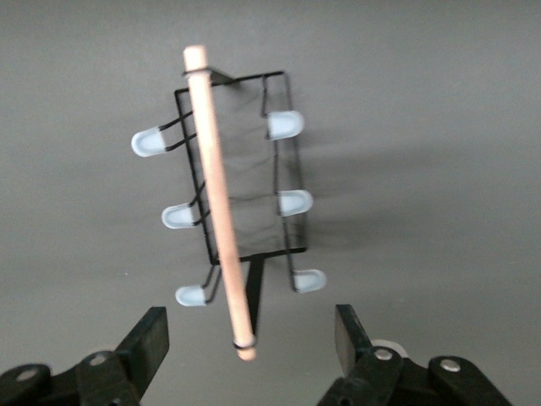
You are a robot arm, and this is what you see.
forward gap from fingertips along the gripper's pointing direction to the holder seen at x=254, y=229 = 27.7 cm
